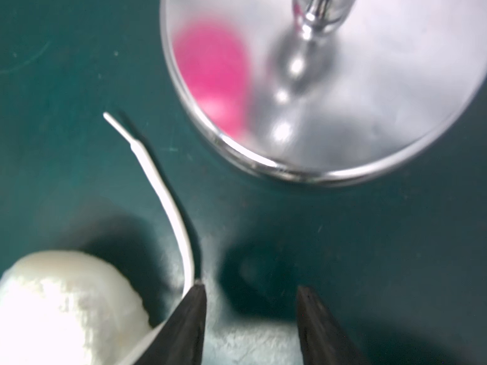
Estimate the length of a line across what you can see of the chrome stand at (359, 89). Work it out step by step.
Real size ≈ 13.5 cm
Opposite edges: (175, 89), (478, 89)
Size in pixels = 478 − 175 = 303 px
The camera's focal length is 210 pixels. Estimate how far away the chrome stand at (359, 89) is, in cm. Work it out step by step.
Distance from the camera = focal length × real size ÷ size in pixels = 210 × 13.5 ÷ 303 = 9.4 cm
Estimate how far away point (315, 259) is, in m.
0.110
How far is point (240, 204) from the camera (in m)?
0.114
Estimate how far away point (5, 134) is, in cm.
12.7
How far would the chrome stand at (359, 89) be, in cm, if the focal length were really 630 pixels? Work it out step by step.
Distance from the camera = focal length × real size ÷ size in pixels = 630 × 13.5 ÷ 303 = 28.1 cm
